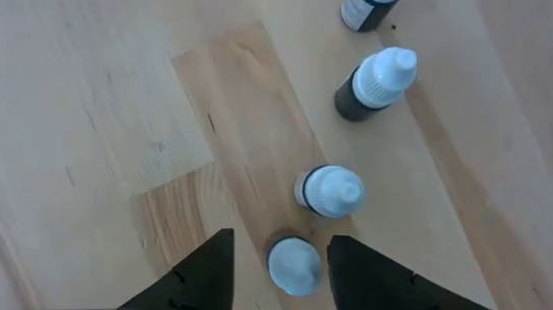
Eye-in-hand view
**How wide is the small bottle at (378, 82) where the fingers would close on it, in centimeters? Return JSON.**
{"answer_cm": 1.7}

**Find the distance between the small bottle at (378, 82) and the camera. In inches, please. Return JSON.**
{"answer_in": 4.2}

